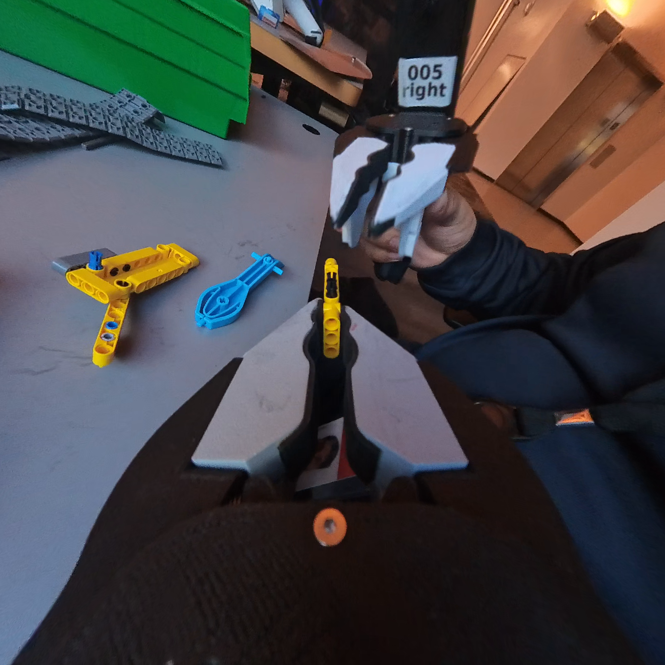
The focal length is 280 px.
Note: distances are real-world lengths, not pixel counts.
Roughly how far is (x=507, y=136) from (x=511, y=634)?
6440mm

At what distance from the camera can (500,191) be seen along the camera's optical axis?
4.95 m

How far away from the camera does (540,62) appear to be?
408.7cm

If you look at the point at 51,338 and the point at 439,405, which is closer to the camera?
the point at 439,405

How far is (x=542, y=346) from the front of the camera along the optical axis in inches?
8.50

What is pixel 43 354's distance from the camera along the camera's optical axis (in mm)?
134

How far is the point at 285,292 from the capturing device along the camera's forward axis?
0.756 feet

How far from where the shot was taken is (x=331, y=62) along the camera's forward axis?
20.87 inches

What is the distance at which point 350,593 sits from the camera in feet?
0.14

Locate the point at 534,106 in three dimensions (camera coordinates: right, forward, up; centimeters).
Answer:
(319.1, 439.8, 356.2)

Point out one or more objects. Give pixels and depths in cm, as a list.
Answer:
- yellow beam assembly (125, 277): 16.3 cm
- green box (144, 54): 27.6 cm
- grey table (180, 202): 24.4 cm
- short yellow holed beam (331, 324): 12.5 cm

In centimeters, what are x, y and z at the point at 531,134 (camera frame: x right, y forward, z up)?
(330.8, 463.0, 328.5)

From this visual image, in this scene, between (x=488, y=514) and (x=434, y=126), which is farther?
(x=434, y=126)

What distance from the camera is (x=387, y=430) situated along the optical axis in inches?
2.81

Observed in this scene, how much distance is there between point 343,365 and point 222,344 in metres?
0.09

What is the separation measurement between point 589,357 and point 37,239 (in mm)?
365

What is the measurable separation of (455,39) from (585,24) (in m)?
6.33

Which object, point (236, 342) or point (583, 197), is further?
point (583, 197)
